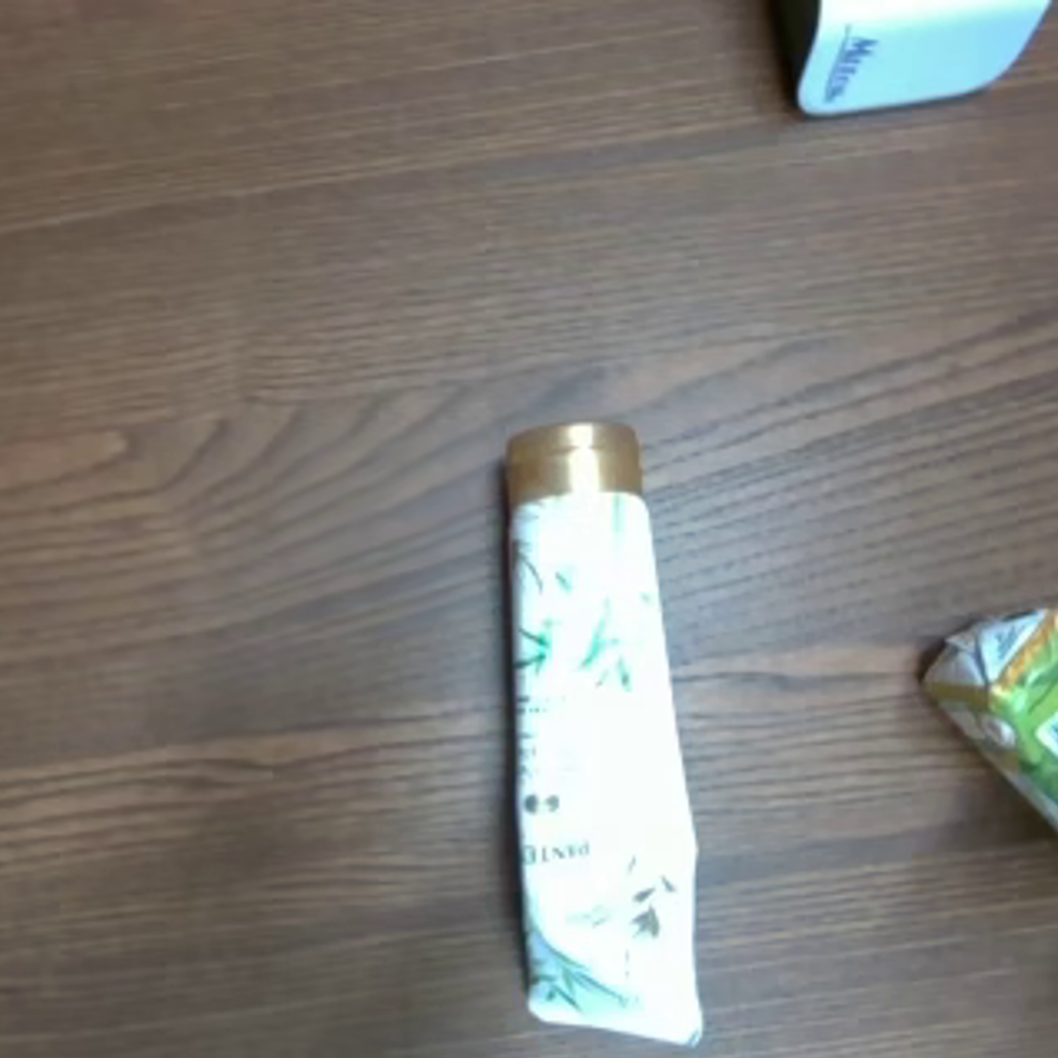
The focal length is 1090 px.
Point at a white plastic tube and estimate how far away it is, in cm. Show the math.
Pixel: (600, 770)
Endpoints: (577, 427), (619, 1028)
Span in the image = √((619 - 577)² + (1028 - 427)²) = 602 px
Physical span ≈ 20.1 cm
Depth = focal length · physical span / span in the image = 1090 · 20.1 / 602 = 36.4 cm
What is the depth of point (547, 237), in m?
0.425
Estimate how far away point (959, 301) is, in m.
0.426
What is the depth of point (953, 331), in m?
0.424
